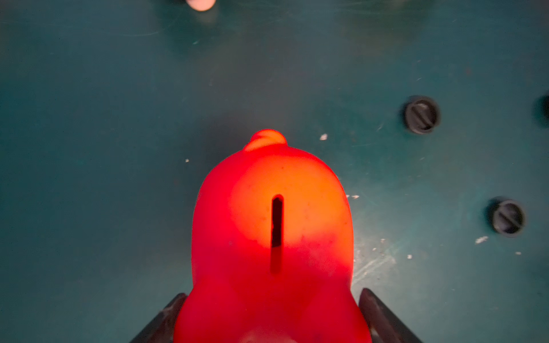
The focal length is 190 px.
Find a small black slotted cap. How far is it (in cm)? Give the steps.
Location: (422, 112)
Edges: (422, 96), (422, 134)
Apparent span = 134 − 96 = 38 px
Physical span ≈ 3.6 cm
Depth = focal length × physical span / apparent span = 190 × 3.6 / 38 = 18.0 cm
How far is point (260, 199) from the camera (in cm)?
8.3
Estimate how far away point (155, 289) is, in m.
0.17
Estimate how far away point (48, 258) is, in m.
0.17
